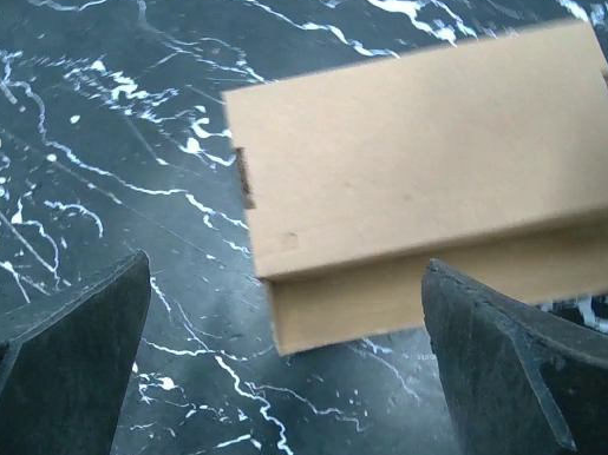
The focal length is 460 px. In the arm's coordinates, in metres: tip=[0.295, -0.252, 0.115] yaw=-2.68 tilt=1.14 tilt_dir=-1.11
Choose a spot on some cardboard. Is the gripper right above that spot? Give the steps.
Cardboard: pixel (488, 156)
Going straight down, the gripper lands at: (286, 294)
Gap right in the image ≈ 0.092 m
Gap up in the image ≈ 0.059 m
Image right, in the arm's axes = (cos(yaw), sin(yaw)) = (cos(-2.68), sin(-2.68)) = (-0.895, -0.445)
Image up, in the arm's axes = (-sin(yaw), cos(yaw)) = (0.445, -0.895)
Move = gap right × image right + gap up × image up = 0.092 × (-0.895, -0.445) + 0.059 × (0.445, -0.895) = (-0.056, -0.094) m
New position = tip + move = (0.295, -0.252) + (-0.056, -0.094) = (0.239, -0.346) m
Distance to move = √((-0.056)² + (-0.094)²) = 0.109 m
Lined up (within 0.02 m)? 0.109 ≥ 0.02, so no
